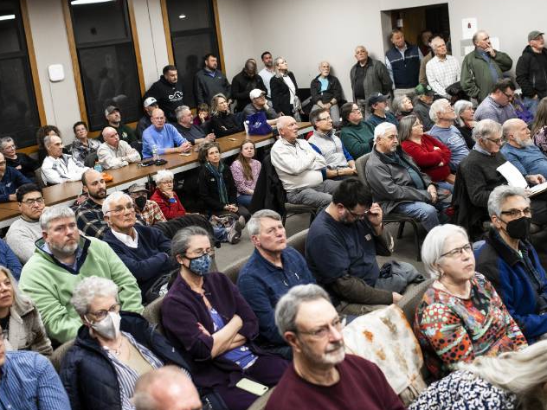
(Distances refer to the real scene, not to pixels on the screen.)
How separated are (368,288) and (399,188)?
6.80 ft

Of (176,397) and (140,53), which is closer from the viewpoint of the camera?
(176,397)

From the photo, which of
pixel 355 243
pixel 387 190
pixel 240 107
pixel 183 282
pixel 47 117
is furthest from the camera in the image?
pixel 240 107

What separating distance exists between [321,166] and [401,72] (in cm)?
479

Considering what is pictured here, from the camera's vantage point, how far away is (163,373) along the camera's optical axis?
7.65ft

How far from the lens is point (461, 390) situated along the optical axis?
8.99ft

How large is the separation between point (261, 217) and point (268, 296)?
0.40 meters

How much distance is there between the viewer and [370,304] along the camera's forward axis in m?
4.04

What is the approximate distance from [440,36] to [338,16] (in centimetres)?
169

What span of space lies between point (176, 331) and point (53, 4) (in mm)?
7711

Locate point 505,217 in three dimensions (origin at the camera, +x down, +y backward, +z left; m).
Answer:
(0.06, -3.81, -1.17)

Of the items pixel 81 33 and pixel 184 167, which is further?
pixel 81 33

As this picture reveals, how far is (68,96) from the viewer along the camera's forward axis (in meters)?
10.0

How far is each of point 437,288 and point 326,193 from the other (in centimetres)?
346

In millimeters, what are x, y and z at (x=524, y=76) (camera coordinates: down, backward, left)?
(-1656, -9733, -3240)

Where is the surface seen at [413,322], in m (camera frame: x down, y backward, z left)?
(0.52, -3.35, -0.62)

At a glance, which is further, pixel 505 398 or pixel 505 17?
pixel 505 17

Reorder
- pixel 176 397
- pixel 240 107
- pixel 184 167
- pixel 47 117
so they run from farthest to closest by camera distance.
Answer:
pixel 240 107, pixel 47 117, pixel 184 167, pixel 176 397

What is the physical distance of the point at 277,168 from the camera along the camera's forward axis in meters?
6.62

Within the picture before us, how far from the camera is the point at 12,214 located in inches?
237

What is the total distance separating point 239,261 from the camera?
3.96 metres

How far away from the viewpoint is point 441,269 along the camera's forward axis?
10.8 feet

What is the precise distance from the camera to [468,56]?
990cm
